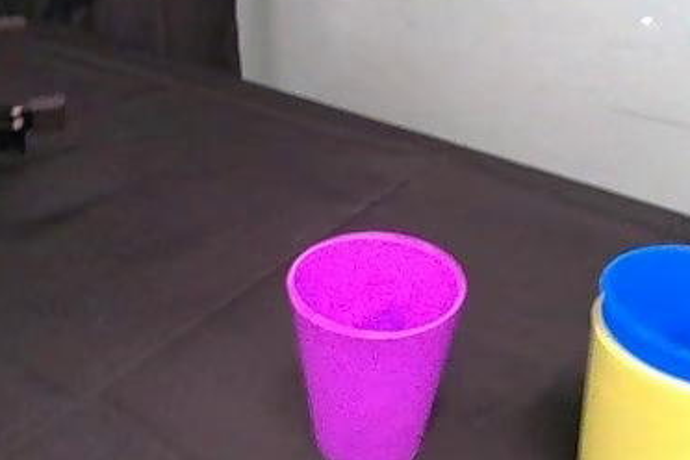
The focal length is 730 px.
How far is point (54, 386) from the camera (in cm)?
33.9
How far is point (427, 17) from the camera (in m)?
0.820
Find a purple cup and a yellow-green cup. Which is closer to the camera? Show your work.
Purple cup: pixel (375, 295), depth ≈ 30.3 cm
Yellow-green cup: pixel (664, 438), depth ≈ 23.3 cm
Depths: 23.3 < 30.3
Closer to the camera: yellow-green cup
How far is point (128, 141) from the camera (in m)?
0.567
